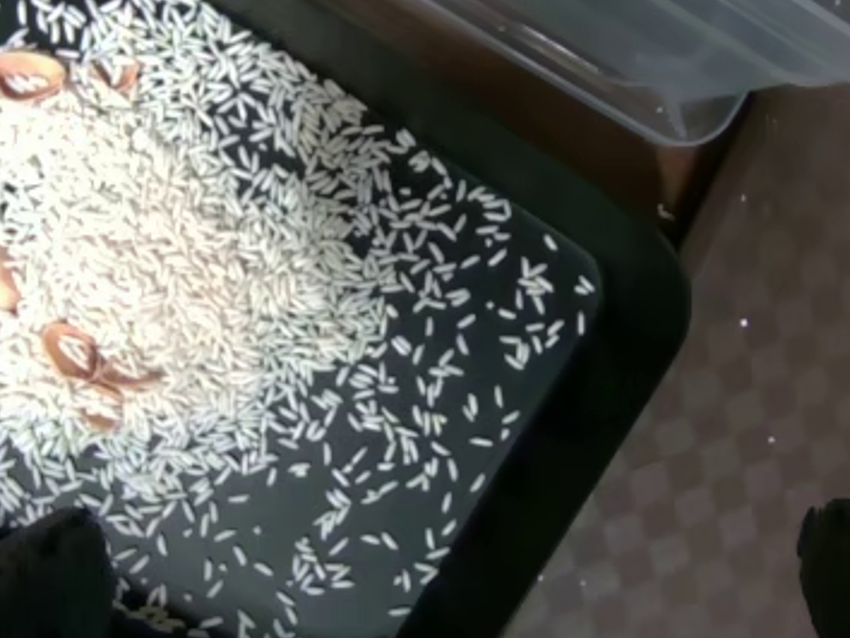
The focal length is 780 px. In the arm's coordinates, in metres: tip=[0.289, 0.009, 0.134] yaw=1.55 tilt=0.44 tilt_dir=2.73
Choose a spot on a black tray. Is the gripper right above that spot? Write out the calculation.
Black tray: at (543, 483)
Where the gripper would land: (363, 357)
Offset right in the image ~ 0.053 m
Offset up in the image ~ -0.037 m
Image right, in the arm's axes = (cos(yaw), sin(yaw)) = (cos(1.55), sin(1.55)) = (0.021, 1.000)
Image up, in the arm's axes = (-sin(yaw), cos(yaw)) = (-1.000, 0.021)
Move = offset right * image right + offset up * image up = 0.053 * (0.021, 1.000) + (-0.037) * (-1.000, 0.021) = (0.038, 0.052) m
Target = tip + move = (0.289, 0.009) + (0.038, 0.052) = (0.327, 0.061) m
Distance to move = sqrt(0.038**2 + 0.052**2) = 0.064 m
Lined up (within 0.02 m)? 0.064 >= 0.02, so no
